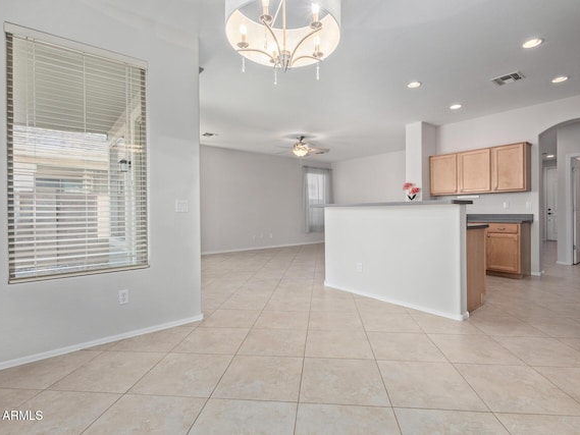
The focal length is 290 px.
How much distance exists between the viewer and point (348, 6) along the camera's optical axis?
92.0 inches

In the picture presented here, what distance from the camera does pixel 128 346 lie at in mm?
2324

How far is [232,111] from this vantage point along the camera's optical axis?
16.0 feet

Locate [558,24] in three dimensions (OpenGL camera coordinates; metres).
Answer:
(2.38, 1.71, -2.54)

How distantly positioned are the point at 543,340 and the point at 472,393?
3.83 ft

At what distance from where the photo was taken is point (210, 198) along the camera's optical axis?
7.33 meters

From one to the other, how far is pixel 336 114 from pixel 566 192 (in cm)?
454

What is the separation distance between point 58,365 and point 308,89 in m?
3.82

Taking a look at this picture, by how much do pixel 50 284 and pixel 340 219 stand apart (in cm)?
305

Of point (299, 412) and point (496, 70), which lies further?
point (496, 70)

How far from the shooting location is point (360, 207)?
3.61 meters

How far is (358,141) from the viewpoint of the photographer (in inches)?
275

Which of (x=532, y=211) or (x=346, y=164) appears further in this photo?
(x=346, y=164)

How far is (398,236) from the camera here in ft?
10.7

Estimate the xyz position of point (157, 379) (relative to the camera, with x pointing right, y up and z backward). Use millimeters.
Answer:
(-824, -1011, -1849)

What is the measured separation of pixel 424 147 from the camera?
542cm

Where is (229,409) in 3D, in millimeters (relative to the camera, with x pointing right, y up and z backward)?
(-317, -1017, -1564)

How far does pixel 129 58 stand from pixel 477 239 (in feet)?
12.4

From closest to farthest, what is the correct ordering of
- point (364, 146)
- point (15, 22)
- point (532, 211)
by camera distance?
point (15, 22), point (532, 211), point (364, 146)

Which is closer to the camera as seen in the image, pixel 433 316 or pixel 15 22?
pixel 15 22

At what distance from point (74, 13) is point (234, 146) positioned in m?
5.16

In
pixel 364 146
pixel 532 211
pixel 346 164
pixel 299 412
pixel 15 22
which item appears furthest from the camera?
pixel 346 164

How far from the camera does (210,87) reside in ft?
12.9
